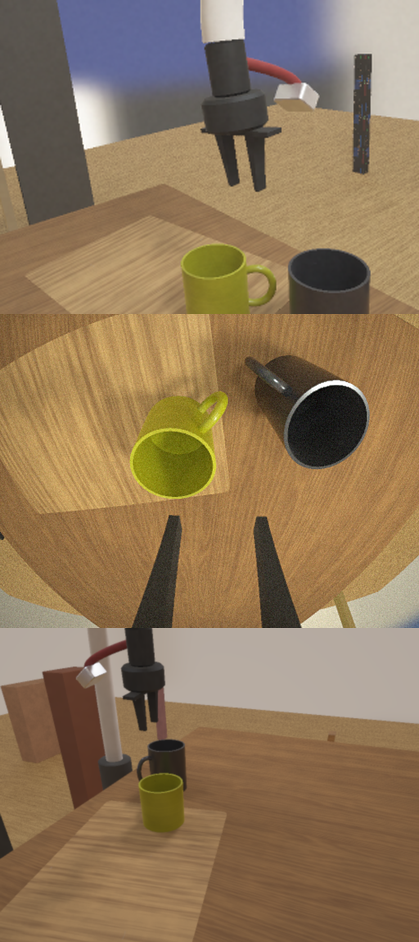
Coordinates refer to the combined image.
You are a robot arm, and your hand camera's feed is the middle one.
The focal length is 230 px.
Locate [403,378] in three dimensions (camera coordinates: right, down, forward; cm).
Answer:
(29.3, -14.2, 23.9)

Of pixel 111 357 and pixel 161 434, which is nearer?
pixel 111 357

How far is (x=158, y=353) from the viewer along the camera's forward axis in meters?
0.226

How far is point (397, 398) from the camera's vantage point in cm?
25.9

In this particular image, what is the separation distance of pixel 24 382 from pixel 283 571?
0.676 m

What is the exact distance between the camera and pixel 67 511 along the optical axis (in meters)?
0.371

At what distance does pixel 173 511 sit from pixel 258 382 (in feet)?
0.810

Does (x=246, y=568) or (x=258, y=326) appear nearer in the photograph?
(x=258, y=326)

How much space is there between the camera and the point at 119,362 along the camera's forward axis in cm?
22.8

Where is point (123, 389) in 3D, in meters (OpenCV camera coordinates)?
(-0.104, -0.097, 0.248)

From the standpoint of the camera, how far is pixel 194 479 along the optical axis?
0.831ft

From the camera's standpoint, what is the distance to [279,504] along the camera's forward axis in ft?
1.255

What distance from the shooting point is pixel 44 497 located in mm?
347

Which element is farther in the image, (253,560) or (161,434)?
(253,560)

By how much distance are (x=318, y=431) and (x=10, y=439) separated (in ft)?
1.475

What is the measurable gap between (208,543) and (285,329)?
0.388 metres

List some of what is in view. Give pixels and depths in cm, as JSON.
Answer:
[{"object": "mug", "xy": [177, 452], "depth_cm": 30.3}]

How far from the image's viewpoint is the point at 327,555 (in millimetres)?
525
